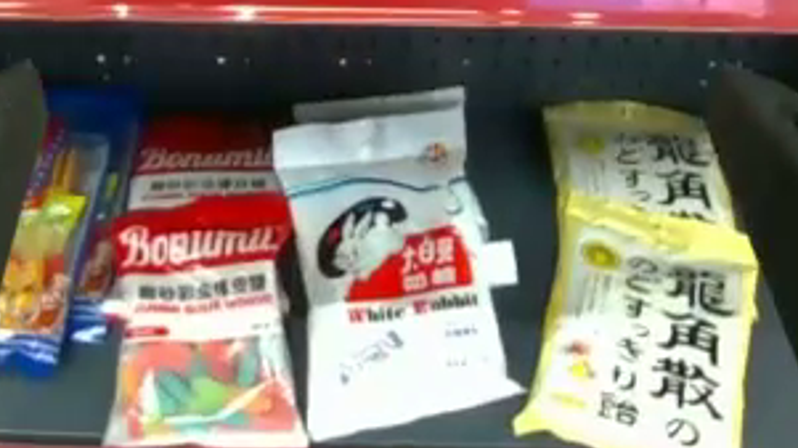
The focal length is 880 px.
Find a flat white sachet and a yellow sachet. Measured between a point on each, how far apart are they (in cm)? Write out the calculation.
Flat white sachet: pixel (385, 295), depth ~ 57.0 cm
Yellow sachet: pixel (656, 306), depth ~ 57.7 cm
Gap across the image ~ 18.0 cm
Depth gap = 57.7 - 57.0 = 0.7 cm
Total distance = sqrt(gap across the image**2 + depth gap**2) = sqrt(18.0**2 + 0.7**2) = 18.0 cm
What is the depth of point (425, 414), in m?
0.55
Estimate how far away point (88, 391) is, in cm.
56.5
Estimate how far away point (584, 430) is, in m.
0.52
